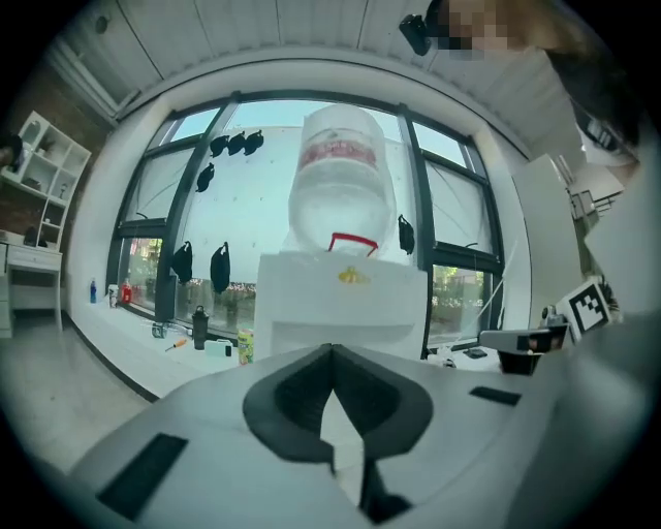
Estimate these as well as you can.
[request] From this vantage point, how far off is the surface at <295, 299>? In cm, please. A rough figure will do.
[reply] The camera is 22 centimetres from the surface at <295, 299>.
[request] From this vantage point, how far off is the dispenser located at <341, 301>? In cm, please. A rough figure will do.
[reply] The camera is 23 centimetres from the dispenser located at <341, 301>.
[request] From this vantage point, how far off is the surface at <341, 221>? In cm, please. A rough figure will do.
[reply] The camera is 30 centimetres from the surface at <341, 221>.
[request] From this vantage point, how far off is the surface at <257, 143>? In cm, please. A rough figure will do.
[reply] The camera is 97 centimetres from the surface at <257, 143>.
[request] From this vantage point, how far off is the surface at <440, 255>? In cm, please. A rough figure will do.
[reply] The camera is 91 centimetres from the surface at <440, 255>.
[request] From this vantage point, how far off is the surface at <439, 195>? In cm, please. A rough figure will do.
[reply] The camera is 98 centimetres from the surface at <439, 195>.
